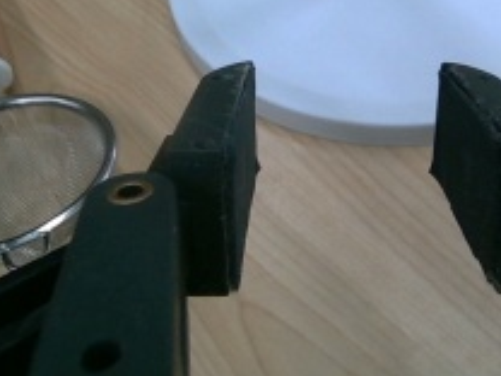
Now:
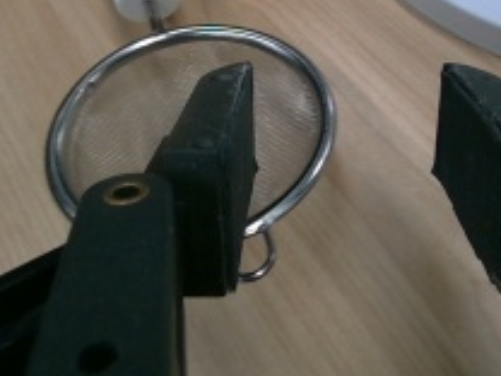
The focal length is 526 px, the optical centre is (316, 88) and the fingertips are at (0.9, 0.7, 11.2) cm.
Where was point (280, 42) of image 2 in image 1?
[89, 105]
